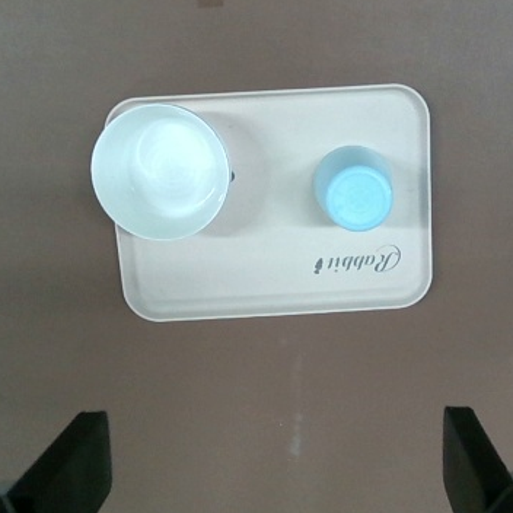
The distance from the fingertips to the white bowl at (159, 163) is 401mm.
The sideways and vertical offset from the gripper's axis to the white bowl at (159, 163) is 135mm to the left and 69mm up.
